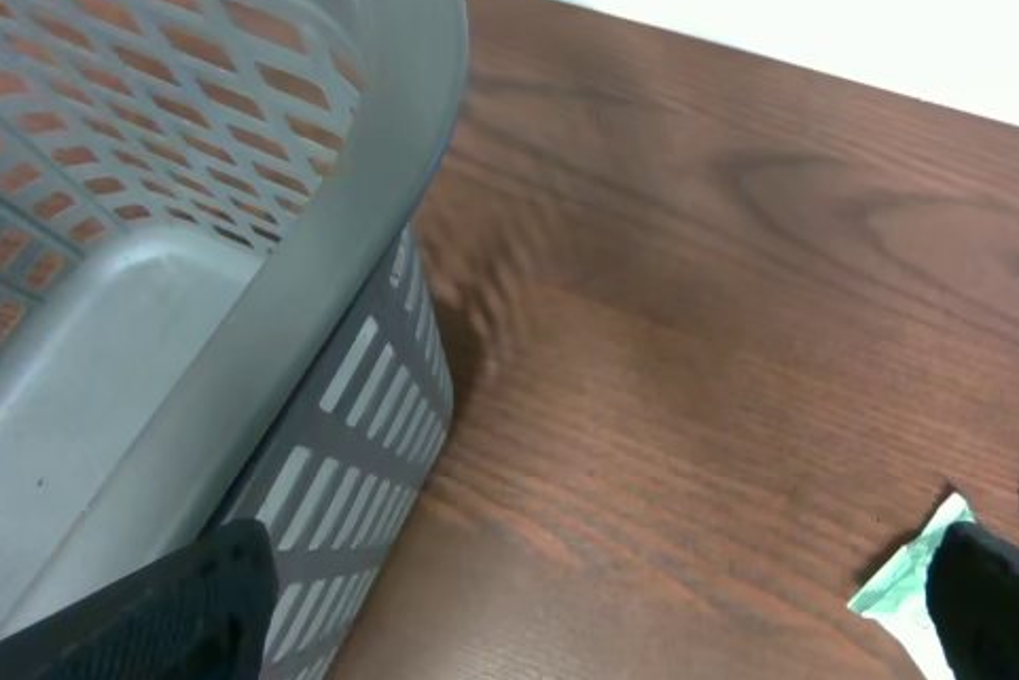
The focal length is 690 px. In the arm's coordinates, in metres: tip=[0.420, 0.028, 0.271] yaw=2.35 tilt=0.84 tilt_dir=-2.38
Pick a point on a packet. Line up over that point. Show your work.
Packet: at (892, 598)
Spot straight below the gripper: (577, 585)
Error right in the picture ≈ 0.164 m
Error up in the picture ≈ -0.006 m
Picture right, in the arm's axes = (cos(yaw), sin(yaw)) = (cos(2.35), sin(2.35)) = (-0.703, 0.711)
Picture up, in the arm's axes = (-sin(yaw), cos(yaw)) = (-0.711, -0.703)
Move = error right × picture right + error up × picture up = 0.164 × (-0.703, 0.711) + (-0.006) × (-0.711, -0.703) = (-0.111, 0.121) m
New position = tip + move = (0.420, 0.028) + (-0.111, 0.121) = (0.309, 0.149) m
Length of the move = √((-0.111)² + 0.121²) = 0.164 m
Lined up before the move (within 0.02 m)? 0.164 ≥ 0.02, so no
